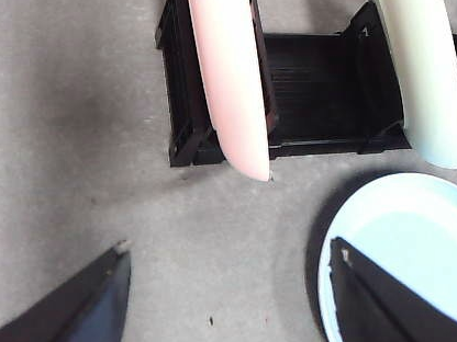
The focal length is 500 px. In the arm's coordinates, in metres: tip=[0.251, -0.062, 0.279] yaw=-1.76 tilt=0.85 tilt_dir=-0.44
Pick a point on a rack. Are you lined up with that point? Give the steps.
Rack: at (310, 90)
Going straight down, the gripper lands at: (133, 337)
Error right in the image ≈ 0.139 m
Error up in the image ≈ 0.209 m
Image right, in the arm's axes = (cos(yaw), sin(yaw)) = (cos(-1.76), sin(-1.76)) = (-0.188, -0.982)
Image up, in the arm's axes = (-sin(yaw), cos(yaw)) = (0.982, -0.188)
Move = error right · image right + error up · image up = 0.139 · (-0.188, -0.982) + 0.209 · (0.982, -0.188) = (0.179, -0.176) m
New position = tip + move = (0.251, -0.062) + (0.179, -0.176) = (0.430, -0.238) m
Length of the move = √(0.179² + (-0.176)²) = 0.251 m
Lined up (within 0.02 m)? 0.251 ≥ 0.02, so no
